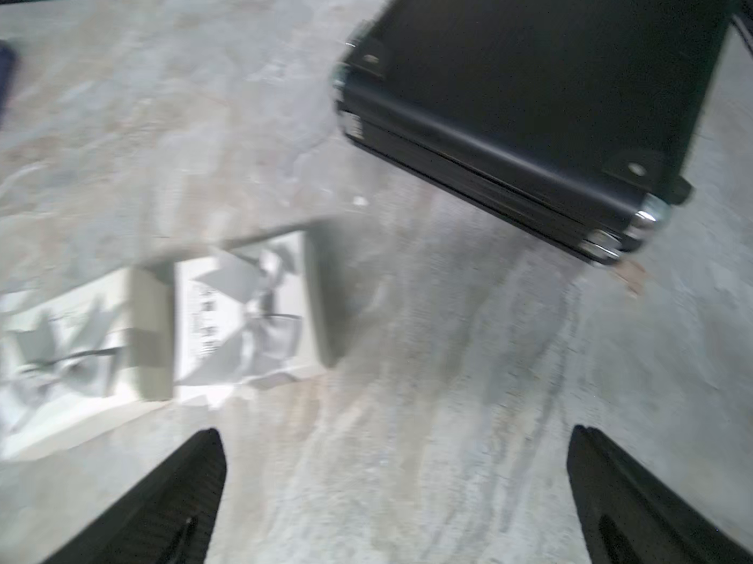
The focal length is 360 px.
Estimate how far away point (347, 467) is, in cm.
19.7
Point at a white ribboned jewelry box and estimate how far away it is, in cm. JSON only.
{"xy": [87, 347], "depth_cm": 18.7}
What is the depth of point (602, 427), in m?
0.200
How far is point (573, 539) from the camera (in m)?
0.181
